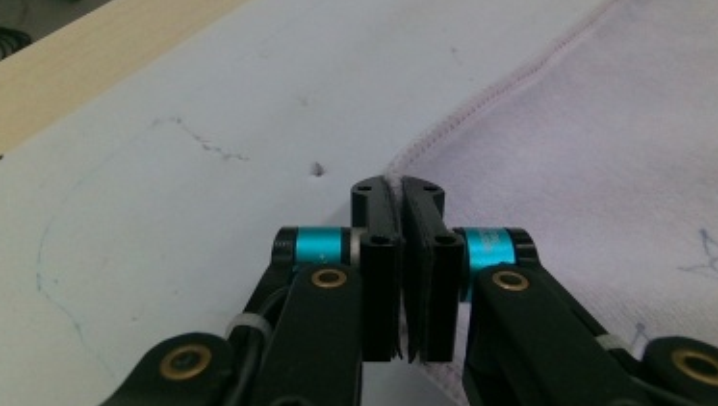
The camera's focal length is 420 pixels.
The surface at (316,304) appears at a camera distance of 6.2 centimetres.
The surface at (37,177) appears at a camera distance of 15.4 centimetres.
The surface at (83,179) appears at a camera distance of 15.4 centimetres.
